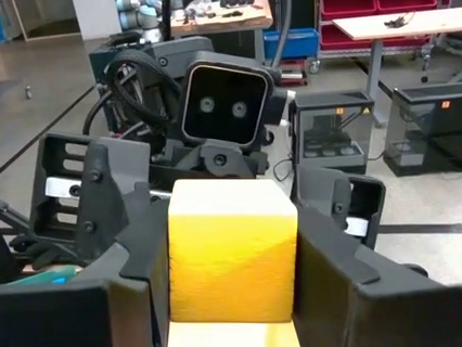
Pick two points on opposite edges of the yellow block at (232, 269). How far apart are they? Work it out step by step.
Real span ≈ 3.8 cm
Opposite edges: (232, 179), (232, 321)
Apparent span = 321 − 179 = 142 px
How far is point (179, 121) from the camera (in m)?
0.204
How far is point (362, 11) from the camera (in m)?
3.704
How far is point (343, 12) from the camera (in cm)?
375.5
